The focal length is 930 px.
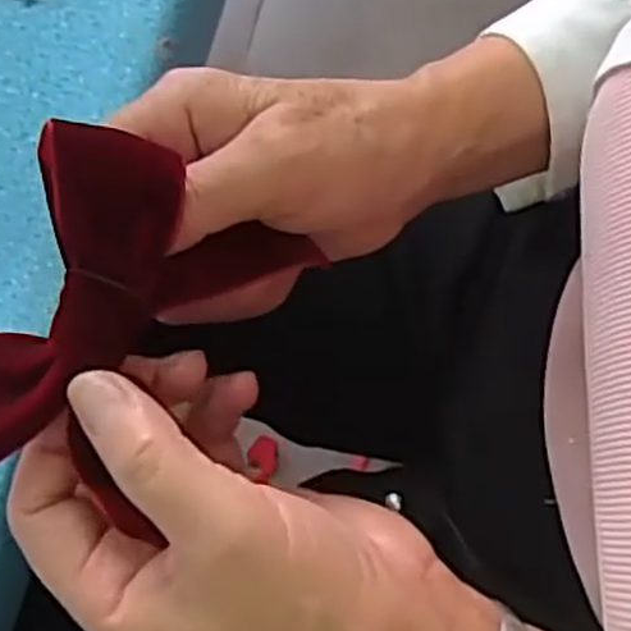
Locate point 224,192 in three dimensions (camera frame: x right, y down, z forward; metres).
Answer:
(-0.027, -0.036, 0.269)

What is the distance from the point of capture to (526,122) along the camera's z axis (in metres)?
0.328

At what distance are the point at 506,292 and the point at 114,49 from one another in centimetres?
21.7

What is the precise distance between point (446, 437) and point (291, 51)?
3.067 ft

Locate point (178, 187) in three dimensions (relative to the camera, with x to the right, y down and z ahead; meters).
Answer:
(-0.040, -0.037, 0.266)

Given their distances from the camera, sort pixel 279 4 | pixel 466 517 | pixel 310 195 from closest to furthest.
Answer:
1. pixel 310 195
2. pixel 466 517
3. pixel 279 4

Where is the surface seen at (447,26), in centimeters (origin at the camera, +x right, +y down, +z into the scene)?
(18.4, -40.3, 128.0)

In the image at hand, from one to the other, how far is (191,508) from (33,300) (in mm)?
168

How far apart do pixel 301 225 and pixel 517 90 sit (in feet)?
0.313

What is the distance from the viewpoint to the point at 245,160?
26.7 cm

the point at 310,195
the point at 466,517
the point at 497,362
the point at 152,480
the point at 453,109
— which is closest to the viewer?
the point at 152,480

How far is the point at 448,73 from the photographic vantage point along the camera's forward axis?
0.313 meters

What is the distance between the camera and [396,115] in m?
0.293

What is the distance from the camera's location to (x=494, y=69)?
0.319m

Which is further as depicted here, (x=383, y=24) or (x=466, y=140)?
(x=383, y=24)

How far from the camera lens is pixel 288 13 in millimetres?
1237

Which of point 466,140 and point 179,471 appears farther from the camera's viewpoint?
point 466,140

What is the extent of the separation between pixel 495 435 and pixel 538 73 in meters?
0.164

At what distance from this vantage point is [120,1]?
409 millimetres

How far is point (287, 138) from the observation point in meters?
0.270

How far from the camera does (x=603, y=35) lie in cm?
32.8

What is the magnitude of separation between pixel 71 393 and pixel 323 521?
0.254 ft
